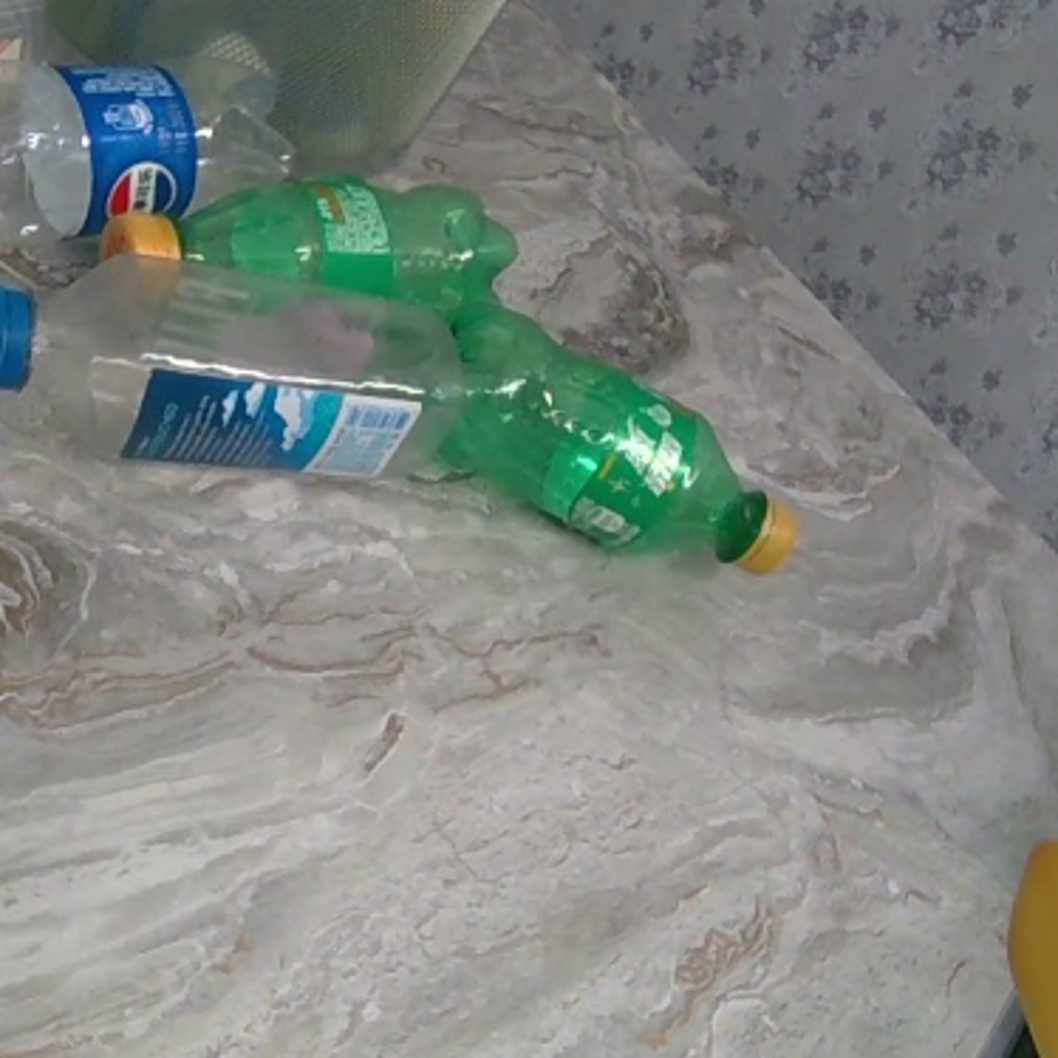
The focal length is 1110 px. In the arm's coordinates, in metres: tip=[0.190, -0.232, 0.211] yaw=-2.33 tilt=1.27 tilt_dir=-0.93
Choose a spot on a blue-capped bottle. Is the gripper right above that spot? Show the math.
Blue-capped bottle: at (253, 394)
Spot straight below the gripper: below the image
Offset right in the image ≈ 0.008 m
Offset up in the image ≈ 0.217 m
Image right, in the arm's axes = (cos(yaw), sin(yaw)) = (cos(-2.33), sin(-2.33)) = (-0.688, -0.725)
Image up, in the arm's axes = (-sin(yaw), cos(yaw)) = (0.725, -0.688)
Move = offset right * image right + offset up * image up = 0.008 * (-0.688, -0.725) + 0.217 * (0.725, -0.688) = (0.152, -0.155) m
Target = tip + move = (0.190, -0.232) + (0.152, -0.155) = (0.342, -0.387) m
Length of the move = sqrt(0.152^2 + (-0.155)^2) = 0.217 m
Lined up (within 0.02 m)? 0.217 >= 0.02, so no
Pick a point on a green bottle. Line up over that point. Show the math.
Green bottle: at (603, 451)
Spot straight below the gripper: below the image
Offset right in the image ≈ 0.135 m
Offset up in the image ≈ 0.251 m
Image right, in the arm's axes = (cos(yaw), sin(yaw)) = (cos(-2.33), sin(-2.33)) = (-0.688, -0.725)
Image up, in the arm's axes = (-sin(yaw), cos(yaw)) = (0.725, -0.688)
Move = offset right * image right + offset up * image up = 0.135 * (-0.688, -0.725) + 0.251 * (0.725, -0.688) = (0.089, -0.271) m
Target = tip + move = (0.190, -0.232) + (0.089, -0.271) = (0.279, -0.503) m
Length of the move = sqrt(0.089^2 + (-0.271)^2) = 0.285 m
Already lined up (within 0.02 m)? 0.285 >= 0.02, so no
